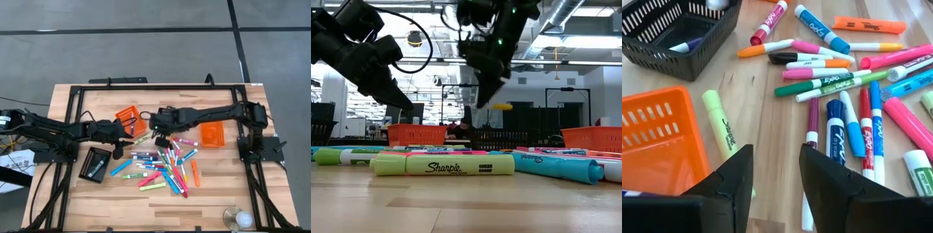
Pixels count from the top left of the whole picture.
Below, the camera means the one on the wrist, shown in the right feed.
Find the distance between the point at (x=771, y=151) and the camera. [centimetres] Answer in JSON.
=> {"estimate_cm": 20.5}
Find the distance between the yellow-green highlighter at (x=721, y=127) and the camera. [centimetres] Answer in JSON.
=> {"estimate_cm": 19.3}
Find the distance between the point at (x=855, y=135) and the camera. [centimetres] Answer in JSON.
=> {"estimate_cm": 21.7}
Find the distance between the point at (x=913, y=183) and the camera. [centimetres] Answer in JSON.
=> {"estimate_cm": 20.9}
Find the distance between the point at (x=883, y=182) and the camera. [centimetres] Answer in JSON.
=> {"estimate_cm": 19.7}
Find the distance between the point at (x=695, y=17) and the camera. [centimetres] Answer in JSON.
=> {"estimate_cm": 31.3}
